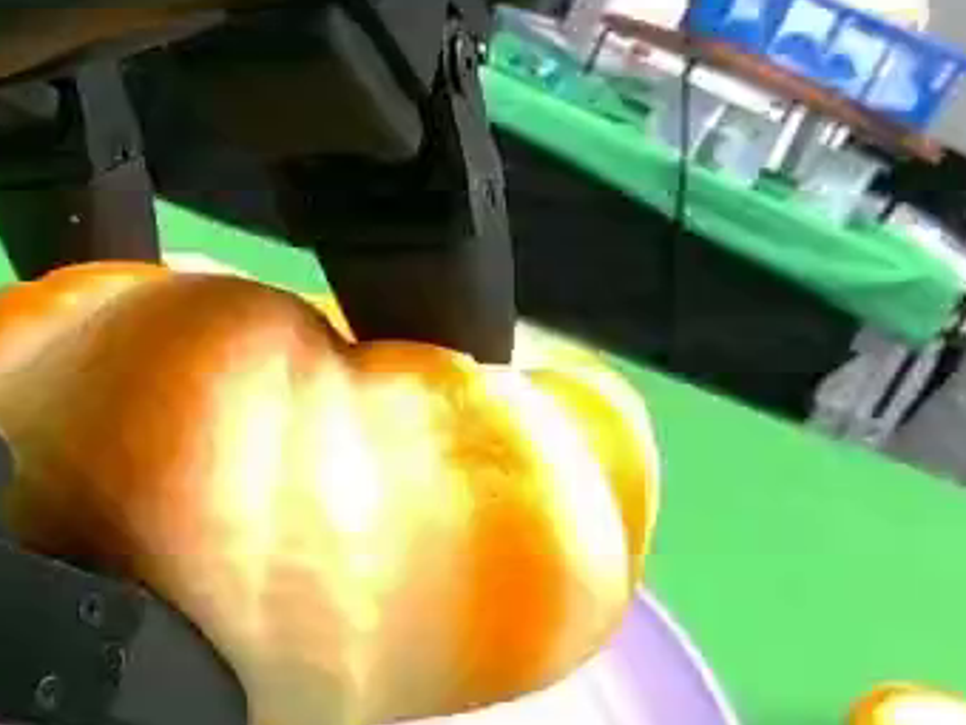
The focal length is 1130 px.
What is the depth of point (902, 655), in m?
0.35
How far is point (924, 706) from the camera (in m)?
0.26
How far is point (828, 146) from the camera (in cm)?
93.4
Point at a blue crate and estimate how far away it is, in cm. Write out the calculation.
Pixel: (893, 69)
Endpoints: (811, 77), (843, 4)
Size in pixels = sqrt((843 - 811)**2 + (77 - 4)**2) = 80 px
Physical size ~ 6.3 cm
Distance from the camera = focal length * physical size / size in pixels = 1130 * 6.3 / 80 = 89.0 cm
